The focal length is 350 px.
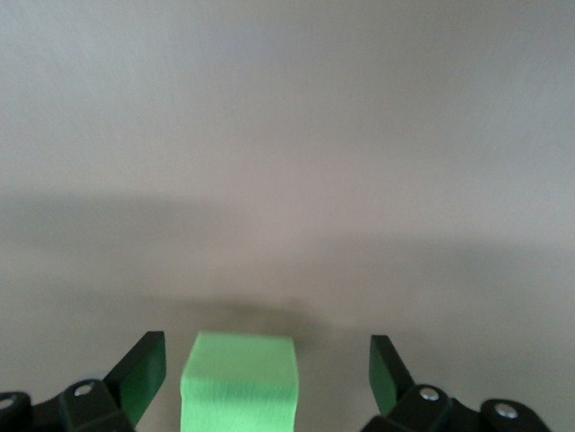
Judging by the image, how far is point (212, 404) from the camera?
0.153 m

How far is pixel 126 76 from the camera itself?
0.637 ft

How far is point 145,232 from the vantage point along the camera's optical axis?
0.212m

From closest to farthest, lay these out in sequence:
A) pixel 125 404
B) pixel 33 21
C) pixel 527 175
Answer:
pixel 125 404, pixel 33 21, pixel 527 175

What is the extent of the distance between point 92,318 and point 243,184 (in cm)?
13.1

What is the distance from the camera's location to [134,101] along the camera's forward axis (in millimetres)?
197

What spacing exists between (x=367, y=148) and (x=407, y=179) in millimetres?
31

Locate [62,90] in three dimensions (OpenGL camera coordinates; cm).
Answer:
(-12.9, 7.3, -19.5)

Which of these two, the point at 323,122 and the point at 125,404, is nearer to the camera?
the point at 125,404

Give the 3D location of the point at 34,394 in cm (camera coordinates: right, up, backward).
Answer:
(-17.0, -11.6, -23.0)

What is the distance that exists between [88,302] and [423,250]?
216mm

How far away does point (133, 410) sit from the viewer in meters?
0.121

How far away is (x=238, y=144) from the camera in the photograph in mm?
204

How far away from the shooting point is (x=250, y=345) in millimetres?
187

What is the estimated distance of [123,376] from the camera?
115 mm

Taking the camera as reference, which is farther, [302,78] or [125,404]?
[302,78]

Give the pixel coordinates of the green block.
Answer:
(240,379)

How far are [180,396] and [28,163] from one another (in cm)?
17.5
